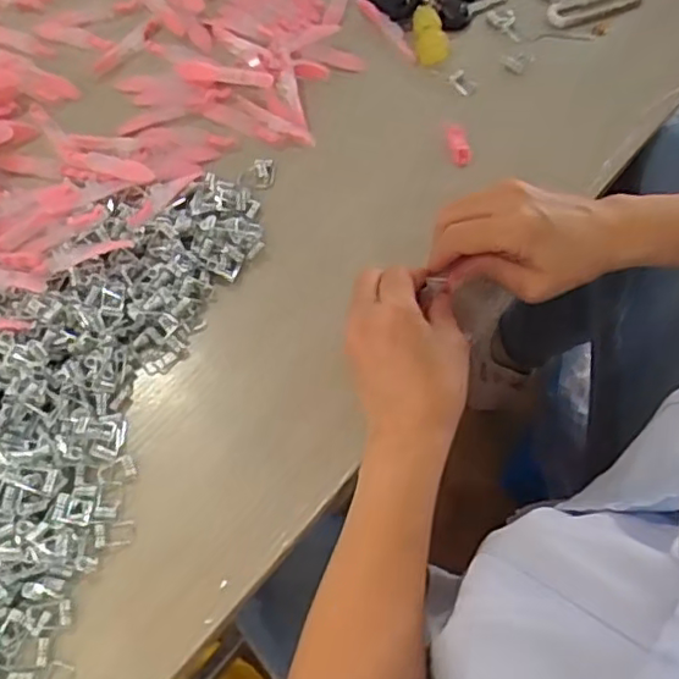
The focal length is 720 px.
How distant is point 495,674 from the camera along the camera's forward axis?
263 millimetres

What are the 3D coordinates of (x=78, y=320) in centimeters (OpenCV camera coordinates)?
(-16.7, -1.2, 45.9)

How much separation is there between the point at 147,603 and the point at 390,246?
28.1cm

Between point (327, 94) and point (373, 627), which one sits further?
point (327, 94)

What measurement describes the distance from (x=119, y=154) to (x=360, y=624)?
380 mm

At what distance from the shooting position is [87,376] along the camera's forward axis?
44.1 centimetres

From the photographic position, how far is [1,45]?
59.6 centimetres

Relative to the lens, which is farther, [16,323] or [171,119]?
[171,119]

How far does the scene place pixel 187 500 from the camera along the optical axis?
42.5cm

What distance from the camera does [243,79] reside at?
21.67 inches

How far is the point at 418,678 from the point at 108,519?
0.193 meters

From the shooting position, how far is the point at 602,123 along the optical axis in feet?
1.769

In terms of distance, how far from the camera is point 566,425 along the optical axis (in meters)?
0.814

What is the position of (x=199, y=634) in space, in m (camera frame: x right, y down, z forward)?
(-0.076, 0.160, 0.388)

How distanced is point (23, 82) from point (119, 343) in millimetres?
259

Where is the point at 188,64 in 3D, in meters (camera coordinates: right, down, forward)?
(-0.119, -0.217, 0.563)

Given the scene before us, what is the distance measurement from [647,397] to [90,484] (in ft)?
1.274

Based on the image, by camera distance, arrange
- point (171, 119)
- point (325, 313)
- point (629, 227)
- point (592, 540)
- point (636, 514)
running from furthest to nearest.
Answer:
point (171, 119)
point (325, 313)
point (629, 227)
point (636, 514)
point (592, 540)

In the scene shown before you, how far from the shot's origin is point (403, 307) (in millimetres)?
389

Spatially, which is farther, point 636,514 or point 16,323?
point 16,323

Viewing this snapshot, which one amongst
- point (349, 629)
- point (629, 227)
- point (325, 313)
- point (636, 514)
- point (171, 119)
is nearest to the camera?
point (636, 514)

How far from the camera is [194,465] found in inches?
17.09

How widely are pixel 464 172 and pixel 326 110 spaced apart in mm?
118
